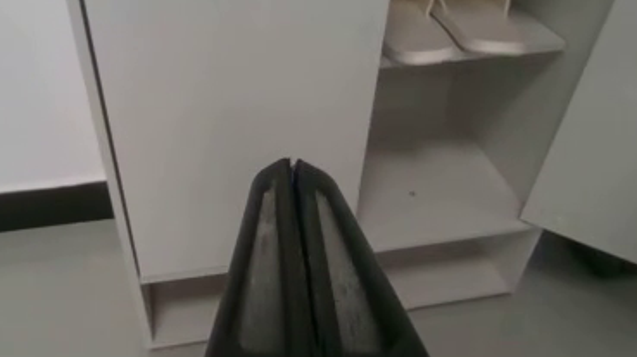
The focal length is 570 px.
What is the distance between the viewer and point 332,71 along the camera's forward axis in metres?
0.51

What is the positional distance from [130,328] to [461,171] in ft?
1.64

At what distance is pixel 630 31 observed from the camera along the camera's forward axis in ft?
1.89

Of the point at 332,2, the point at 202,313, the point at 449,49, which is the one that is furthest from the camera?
the point at 202,313

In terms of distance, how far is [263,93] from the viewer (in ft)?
1.63

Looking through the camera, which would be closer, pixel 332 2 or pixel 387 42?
pixel 332 2

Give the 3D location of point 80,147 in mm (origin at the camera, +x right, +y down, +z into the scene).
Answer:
(-346, -46, 789)

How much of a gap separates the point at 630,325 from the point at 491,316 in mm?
197

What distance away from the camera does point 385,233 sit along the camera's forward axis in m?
0.71

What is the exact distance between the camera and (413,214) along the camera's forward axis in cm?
74.9

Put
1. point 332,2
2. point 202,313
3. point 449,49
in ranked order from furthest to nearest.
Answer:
point 202,313, point 449,49, point 332,2

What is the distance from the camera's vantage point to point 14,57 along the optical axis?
2.247 ft

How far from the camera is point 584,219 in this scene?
702 mm

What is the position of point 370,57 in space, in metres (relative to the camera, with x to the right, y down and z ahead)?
(0.044, -0.106, 0.513)

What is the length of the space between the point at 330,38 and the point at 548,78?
0.33 m

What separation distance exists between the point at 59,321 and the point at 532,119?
2.175ft

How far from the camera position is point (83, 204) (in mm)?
836

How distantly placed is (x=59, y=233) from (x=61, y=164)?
0.11 metres

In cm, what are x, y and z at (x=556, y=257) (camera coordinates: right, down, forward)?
(35.8, 12.2, 90.7)

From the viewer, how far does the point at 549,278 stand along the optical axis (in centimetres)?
88.1

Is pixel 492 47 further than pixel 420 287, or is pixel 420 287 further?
pixel 420 287

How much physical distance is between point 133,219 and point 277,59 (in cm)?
20.8

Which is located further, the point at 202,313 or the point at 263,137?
the point at 202,313
